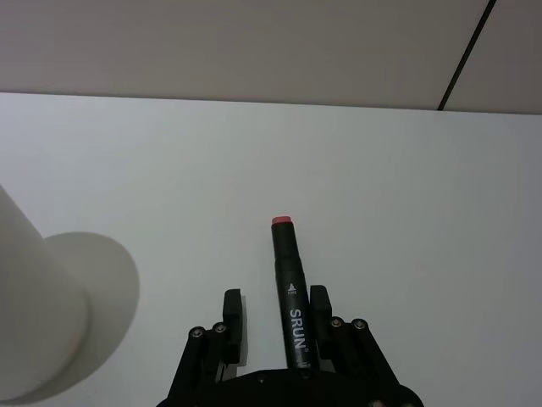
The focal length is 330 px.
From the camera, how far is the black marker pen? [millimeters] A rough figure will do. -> Approx. 135 mm
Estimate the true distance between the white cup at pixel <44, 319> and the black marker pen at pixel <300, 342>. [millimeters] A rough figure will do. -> Approx. 104 mm
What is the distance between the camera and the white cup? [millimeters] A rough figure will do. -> Approx. 134 mm
